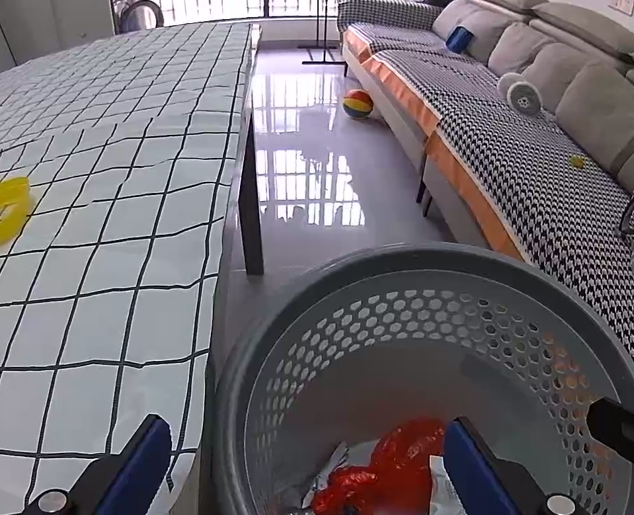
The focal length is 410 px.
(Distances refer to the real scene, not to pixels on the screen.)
est. distance the spot at pixel <334, 31> to the spot at pixel <422, 86>	2.49 metres
the spot at pixel <272, 26> observed depth	3.26 metres
the spot at pixel <464, 459> or the spot at pixel <373, 259> farther away	The spot at pixel <373, 259>
estimated depth of the spot at pixel <422, 86>	1.33 metres
estimated depth of the spot at pixel <334, 31>	3.32 metres
camera proximity the spot at pixel <98, 193> vs the spot at pixel <556, 100>	The spot at pixel <98, 193>
Euclidean distance the spot at pixel <464, 459> to the spot at pixel <98, 193>	0.29 metres
